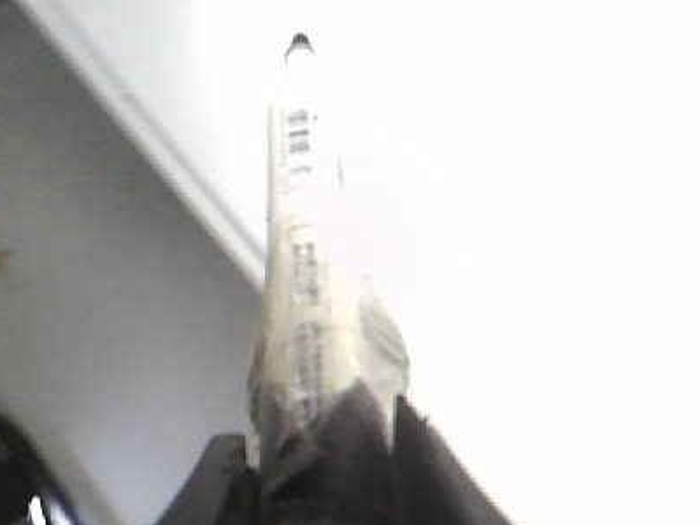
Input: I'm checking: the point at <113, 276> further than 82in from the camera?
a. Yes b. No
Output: b
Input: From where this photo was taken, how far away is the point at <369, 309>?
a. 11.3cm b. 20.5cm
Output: a
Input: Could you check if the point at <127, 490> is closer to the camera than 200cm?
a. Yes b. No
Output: a
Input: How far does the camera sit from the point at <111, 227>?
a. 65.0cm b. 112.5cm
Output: b
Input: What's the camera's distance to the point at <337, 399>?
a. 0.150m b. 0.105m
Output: b
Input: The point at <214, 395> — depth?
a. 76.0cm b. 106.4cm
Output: b
